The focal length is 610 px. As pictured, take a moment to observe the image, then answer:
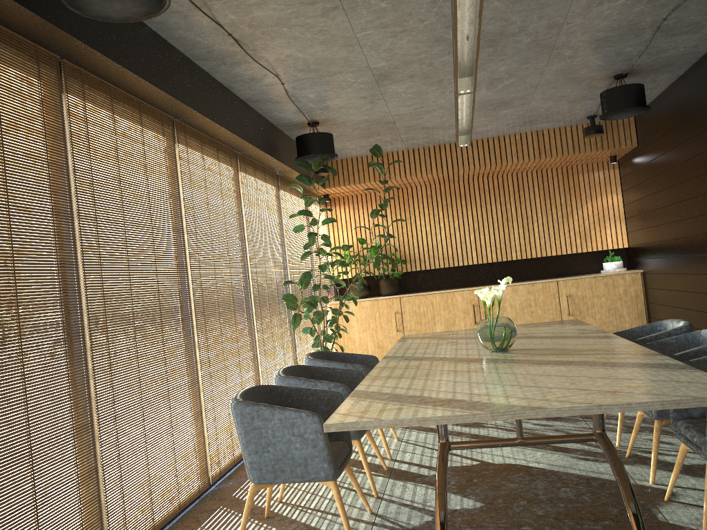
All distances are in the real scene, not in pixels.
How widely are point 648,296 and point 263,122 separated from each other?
6.23 meters

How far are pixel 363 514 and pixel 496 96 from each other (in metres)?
4.88

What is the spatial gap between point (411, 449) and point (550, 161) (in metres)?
5.54

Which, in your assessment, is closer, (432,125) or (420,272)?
(432,125)

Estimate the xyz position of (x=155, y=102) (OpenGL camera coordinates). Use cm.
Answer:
(-150, 123, -462)

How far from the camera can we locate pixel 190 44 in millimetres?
4667

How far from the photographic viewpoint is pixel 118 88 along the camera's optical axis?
4233 mm

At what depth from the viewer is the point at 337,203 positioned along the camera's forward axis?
10.7 meters

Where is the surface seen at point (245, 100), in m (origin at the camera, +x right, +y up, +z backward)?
(-1.09, 1.66, -6.16)

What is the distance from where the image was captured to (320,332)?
28.3ft

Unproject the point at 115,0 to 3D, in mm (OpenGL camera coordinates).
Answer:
(-1149, 1279, -2957)

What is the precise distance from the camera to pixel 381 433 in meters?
5.36

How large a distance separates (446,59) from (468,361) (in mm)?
2908

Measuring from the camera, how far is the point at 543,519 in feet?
12.2

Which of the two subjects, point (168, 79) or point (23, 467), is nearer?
point (23, 467)

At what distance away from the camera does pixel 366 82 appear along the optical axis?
6.01 m

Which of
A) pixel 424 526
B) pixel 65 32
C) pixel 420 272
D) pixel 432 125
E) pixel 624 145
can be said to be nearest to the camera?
pixel 65 32

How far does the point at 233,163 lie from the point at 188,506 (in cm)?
335

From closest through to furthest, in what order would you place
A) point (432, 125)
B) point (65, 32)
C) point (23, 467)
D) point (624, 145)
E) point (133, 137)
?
point (23, 467) → point (65, 32) → point (133, 137) → point (432, 125) → point (624, 145)

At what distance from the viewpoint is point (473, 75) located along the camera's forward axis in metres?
4.23

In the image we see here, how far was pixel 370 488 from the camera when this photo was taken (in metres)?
4.61

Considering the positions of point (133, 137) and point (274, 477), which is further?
point (133, 137)

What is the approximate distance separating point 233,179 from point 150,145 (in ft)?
5.54
